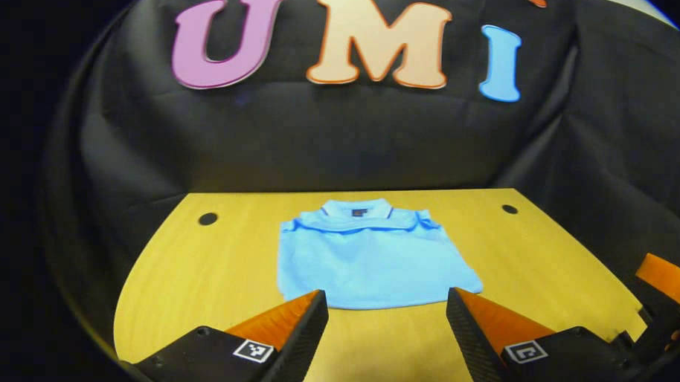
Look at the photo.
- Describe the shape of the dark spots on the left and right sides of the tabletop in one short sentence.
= They are round, appearing as small ovals from this angle.
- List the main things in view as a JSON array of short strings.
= ["folded light blue polo shirt", "yellow wooden tabletop", "black cloth backdrop", "colourful letters", "black and orange gripper fingers"]
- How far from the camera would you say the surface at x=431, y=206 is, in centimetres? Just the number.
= 57.7
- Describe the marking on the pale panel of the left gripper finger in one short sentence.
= It has a black-and-white square marker with a blocky pattern.
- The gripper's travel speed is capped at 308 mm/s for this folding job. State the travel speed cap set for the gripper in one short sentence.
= The gripper's travel speed is capped at 308 mm/s.
